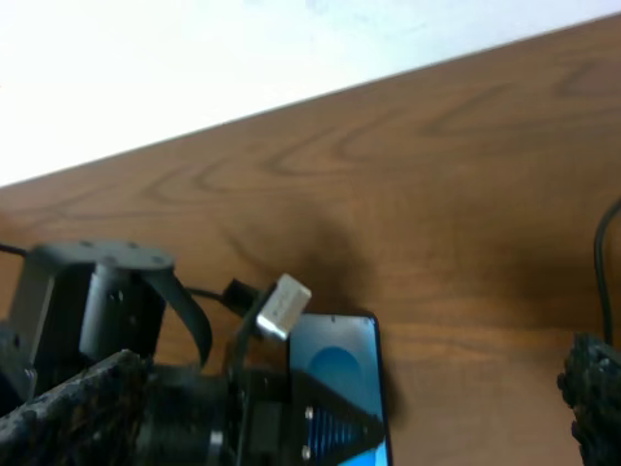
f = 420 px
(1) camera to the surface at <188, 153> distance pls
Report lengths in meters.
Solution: Measured from the camera, the surface at <188, 153> is 0.625 m away.
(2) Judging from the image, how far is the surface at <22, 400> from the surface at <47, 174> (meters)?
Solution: The distance from the surface at <22, 400> to the surface at <47, 174> is 0.678 m.
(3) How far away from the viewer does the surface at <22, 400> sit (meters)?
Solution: The depth at the surface at <22, 400> is 0.209 m.
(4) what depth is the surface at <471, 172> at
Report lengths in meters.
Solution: The distance between the lens and the surface at <471, 172> is 0.392 m.
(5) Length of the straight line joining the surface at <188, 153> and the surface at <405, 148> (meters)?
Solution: The distance separating the surface at <188, 153> and the surface at <405, 148> is roughly 0.333 m.
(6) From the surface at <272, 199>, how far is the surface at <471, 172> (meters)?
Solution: The surface at <272, 199> and the surface at <471, 172> sit about 0.224 m from each other.
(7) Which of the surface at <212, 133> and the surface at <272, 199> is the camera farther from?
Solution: Measured from the camera, the farther of the surface at <212, 133> and the surface at <272, 199> is the surface at <212, 133>.
